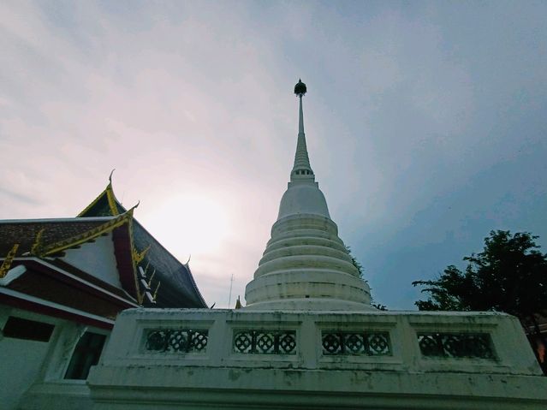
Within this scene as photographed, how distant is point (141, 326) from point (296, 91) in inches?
459

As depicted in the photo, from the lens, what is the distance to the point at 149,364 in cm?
329

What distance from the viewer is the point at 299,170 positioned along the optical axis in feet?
30.4

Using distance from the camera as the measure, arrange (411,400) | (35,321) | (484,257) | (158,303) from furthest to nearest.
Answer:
(484,257), (158,303), (35,321), (411,400)

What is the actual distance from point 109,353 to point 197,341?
0.98 meters

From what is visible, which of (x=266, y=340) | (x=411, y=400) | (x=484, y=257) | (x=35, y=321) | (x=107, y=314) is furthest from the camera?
(x=484, y=257)

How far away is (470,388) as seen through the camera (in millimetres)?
2874

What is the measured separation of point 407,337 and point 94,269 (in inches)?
333

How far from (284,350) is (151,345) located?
1.58 m

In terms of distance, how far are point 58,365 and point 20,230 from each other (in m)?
3.95

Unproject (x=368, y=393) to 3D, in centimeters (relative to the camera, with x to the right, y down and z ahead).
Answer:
(93, 184, 291)

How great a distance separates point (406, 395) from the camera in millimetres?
2891

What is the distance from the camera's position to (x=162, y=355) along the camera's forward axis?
3380 mm

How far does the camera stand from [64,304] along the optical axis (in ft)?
22.1

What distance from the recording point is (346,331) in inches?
133

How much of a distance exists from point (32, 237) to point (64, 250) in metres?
1.44

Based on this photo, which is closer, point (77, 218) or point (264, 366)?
point (264, 366)

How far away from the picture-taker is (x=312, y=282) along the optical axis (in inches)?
198

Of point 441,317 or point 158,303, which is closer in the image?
point 441,317

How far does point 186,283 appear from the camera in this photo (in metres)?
18.6

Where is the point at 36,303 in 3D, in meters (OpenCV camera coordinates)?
(-4.75, 1.97, 5.99)

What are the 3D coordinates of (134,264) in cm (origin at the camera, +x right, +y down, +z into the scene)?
(-443, 192, 957)

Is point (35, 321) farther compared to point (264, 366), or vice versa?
point (35, 321)
